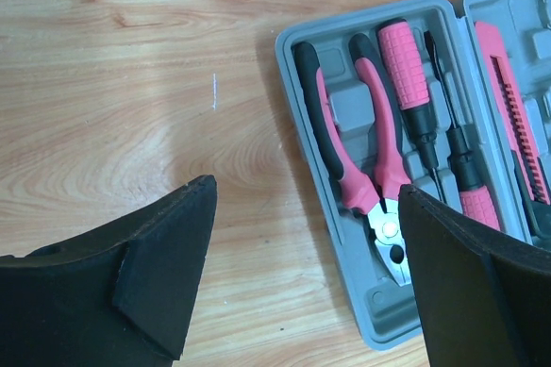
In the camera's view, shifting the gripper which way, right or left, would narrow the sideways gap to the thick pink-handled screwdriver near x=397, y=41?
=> right
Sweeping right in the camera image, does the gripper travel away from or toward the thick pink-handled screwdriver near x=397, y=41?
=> toward
